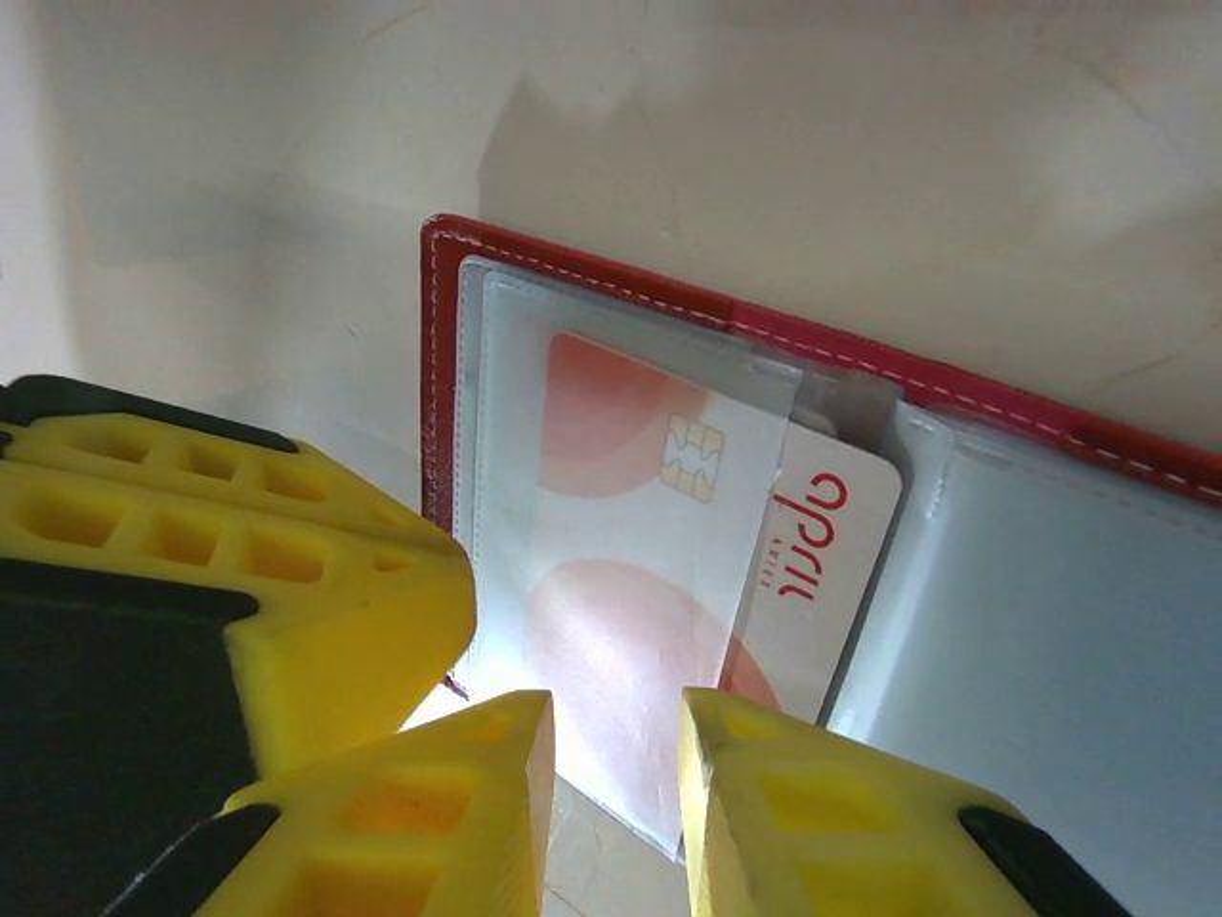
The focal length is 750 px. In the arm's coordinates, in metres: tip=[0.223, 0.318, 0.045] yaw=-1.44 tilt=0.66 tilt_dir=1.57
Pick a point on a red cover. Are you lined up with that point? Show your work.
Red cover: at (1186, 469)
Going straight down, the gripper lands at: (712, 641)
Error right in the picture ≈ 0.048 m
Error up in the picture ≈ 0.038 m
Picture right, in the arm's axes = (cos(yaw), sin(yaw)) = (cos(-1.44), sin(-1.44)) = (0.130, -0.991)
Picture up, in the arm's axes = (-sin(yaw), cos(yaw)) = (0.991, 0.130)
Move = error right · picture right + error up · picture up = 0.048 · (0.130, -0.991) + 0.038 · (0.991, 0.130) = (0.044, -0.043) m
New position = tip + move = (0.223, 0.318) + (0.044, -0.043) = (0.267, 0.275) m
Distance to move = √(0.044² + (-0.043)²) = 0.062 m
Lined up (within 0.02 m)? 0.062 ≥ 0.02, so no
